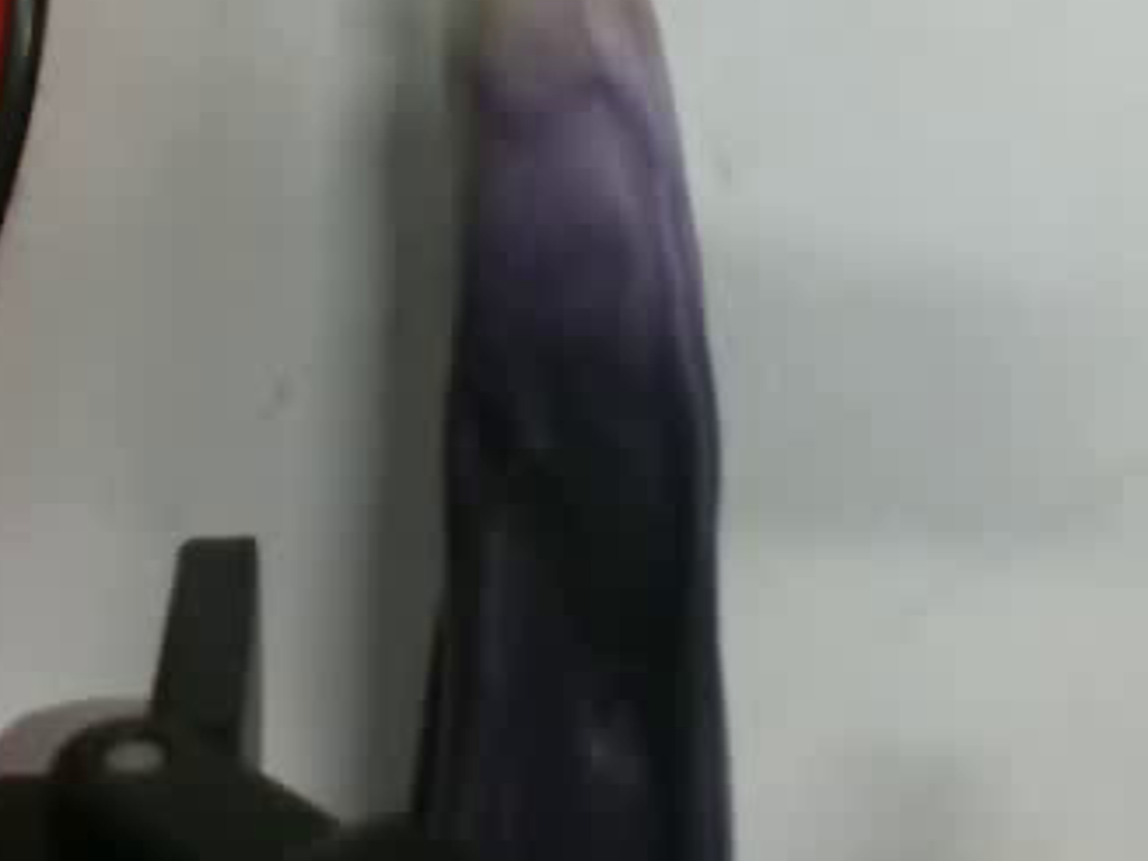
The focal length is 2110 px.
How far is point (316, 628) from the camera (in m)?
0.238
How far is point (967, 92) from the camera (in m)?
0.244
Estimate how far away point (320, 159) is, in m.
0.246
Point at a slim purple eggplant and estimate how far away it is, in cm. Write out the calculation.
Location: (572, 729)
Opposite edges: (453, 365), (708, 365)
Span in pixels = 708 - 453 = 255 px
Physical span ≈ 2.5 cm
Depth = focal length × physical span / span in pixels = 2110 × 2.5 / 255 = 20.7 cm
